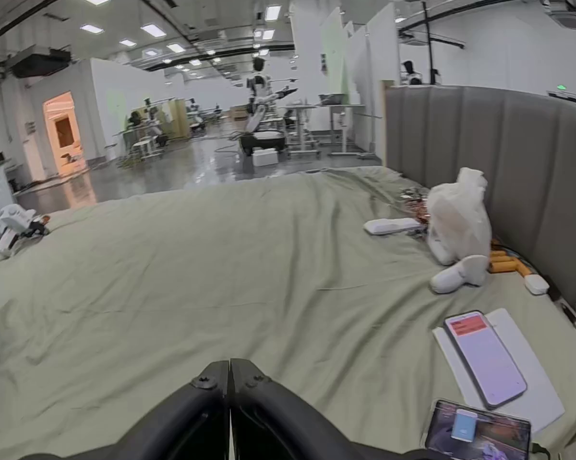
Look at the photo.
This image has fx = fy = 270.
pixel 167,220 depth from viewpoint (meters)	0.78
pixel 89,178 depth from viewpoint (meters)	4.52
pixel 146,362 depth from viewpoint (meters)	0.31
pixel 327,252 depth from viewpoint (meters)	0.57
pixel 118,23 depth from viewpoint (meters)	4.89
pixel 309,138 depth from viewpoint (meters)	4.48
